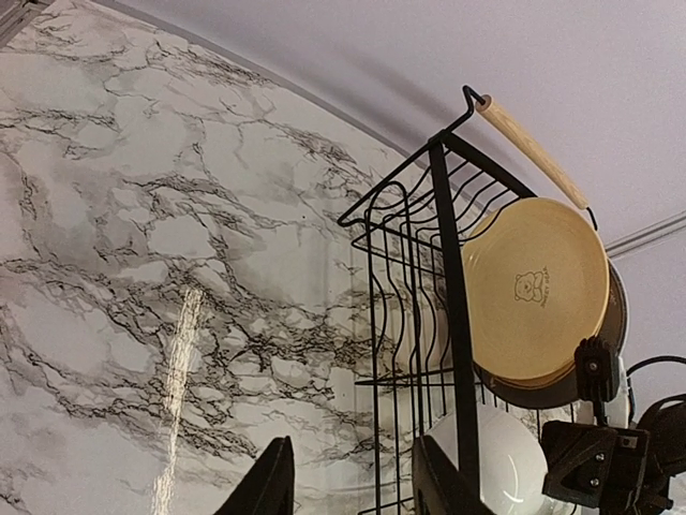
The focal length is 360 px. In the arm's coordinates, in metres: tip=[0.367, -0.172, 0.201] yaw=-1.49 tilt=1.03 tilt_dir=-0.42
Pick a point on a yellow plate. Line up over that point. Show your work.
Yellow plate: at (537, 274)
Going straight down, the gripper lands at: (191, 427)
Gap right in the image ≈ 0.298 m
Gap up in the image ≈ 0.148 m
Image right, in the arm's axes = (cos(yaw), sin(yaw)) = (cos(-1.49), sin(-1.49)) = (0.081, -0.997)
Image up, in the arm's axes = (-sin(yaw), cos(yaw)) = (0.997, 0.081)
Move = gap right × image right + gap up × image up = 0.298 × (0.081, -0.997) + 0.148 × (0.997, 0.081) = (0.172, -0.285) m
Target = tip + move = (0.367, -0.172) + (0.172, -0.285) = (0.539, -0.457) m
Length of the move = √(0.172² + (-0.285)²) = 0.333 m
Already lined up (within 0.02 m)? 0.333 ≥ 0.02, so no
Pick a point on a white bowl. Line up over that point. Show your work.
White bowl: at (510, 455)
Going straight down, the gripper lands at: (191, 427)
Gap right in the image ≈ 0.170 m
Gap up in the image ≈ -0.023 m
Image right, in the arm's axes = (cos(yaw), sin(yaw)) = (cos(-1.49), sin(-1.49)) = (0.081, -0.997)
Image up, in the arm's axes = (-sin(yaw), cos(yaw)) = (0.997, 0.081)
Move = gap right × image right + gap up × image up = 0.170 × (0.081, -0.997) + (-0.023) × (0.997, 0.081) = (-0.009, -0.171) m
Target = tip + move = (0.367, -0.172) + (-0.009, -0.171) = (0.358, -0.343) m
Length of the move = √((-0.009)² + (-0.171)²) = 0.171 m
Already lined up (within 0.02 m)? 0.171 ≥ 0.02, so no
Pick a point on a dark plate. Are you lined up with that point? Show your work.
Dark plate: at (561, 392)
Going straight down, the gripper lands at: (191, 427)
Gap right in the image ≈ 0.336 m
Gap up in the image ≈ 0.021 m
Image right, in the arm's axes = (cos(yaw), sin(yaw)) = (cos(-1.49), sin(-1.49)) = (0.081, -0.997)
Image up, in the arm's axes = (-sin(yaw), cos(yaw)) = (0.997, 0.081)
Move = gap right × image right + gap up × image up = 0.336 × (0.081, -0.997) + 0.021 × (0.997, 0.081) = (0.048, -0.333) m
Target = tip + move = (0.367, -0.172) + (0.048, -0.333) = (0.415, -0.505) m
Length of the move = √(0.048² + (-0.333)²) = 0.336 m
Lined up (within 0.02 m)? 0.336 ≥ 0.02, so no
